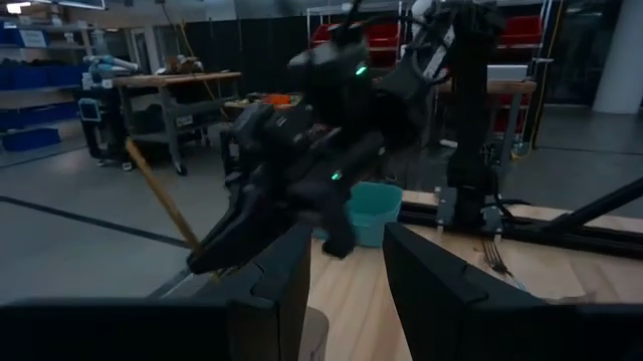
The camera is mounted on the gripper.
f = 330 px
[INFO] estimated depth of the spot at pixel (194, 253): 0.25 m.
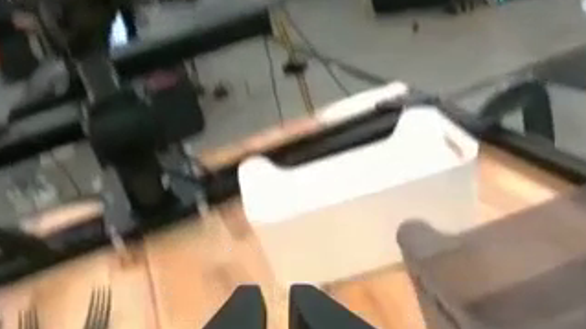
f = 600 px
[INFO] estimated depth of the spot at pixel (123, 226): 0.67 m.
